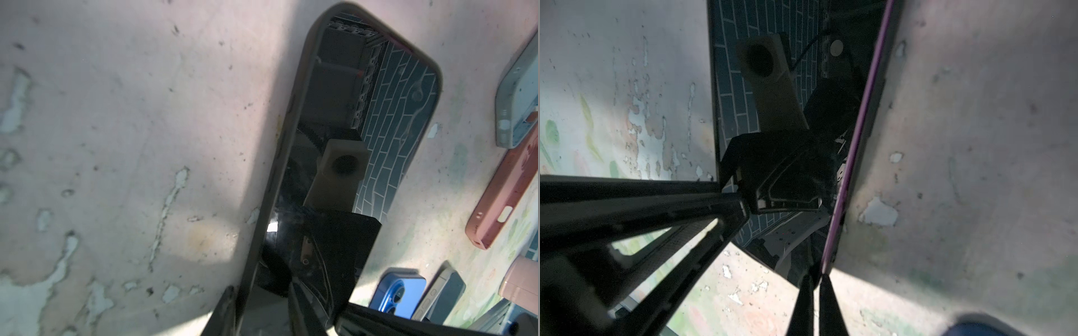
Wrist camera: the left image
gripper has to go left to reach the phone case at (286, 122)? (Y/N)
N
What advance is still needed to bring the fingertips level with the phone case at (286, 122) (inches)? Reply in plain English.
The phone case at (286, 122): 1.0 in.
image from the wrist: is it up or down to get on the phone case at (286, 122)
Reply in plain English.
Looks like up.
